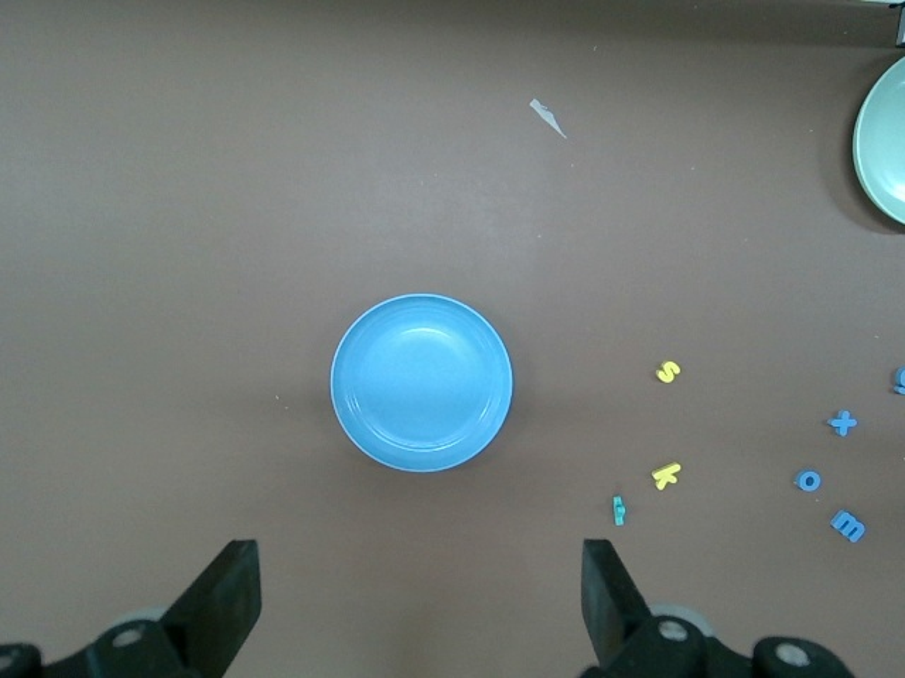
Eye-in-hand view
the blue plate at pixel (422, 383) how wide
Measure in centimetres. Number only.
20.0
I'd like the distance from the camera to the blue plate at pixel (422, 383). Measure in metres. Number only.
0.615
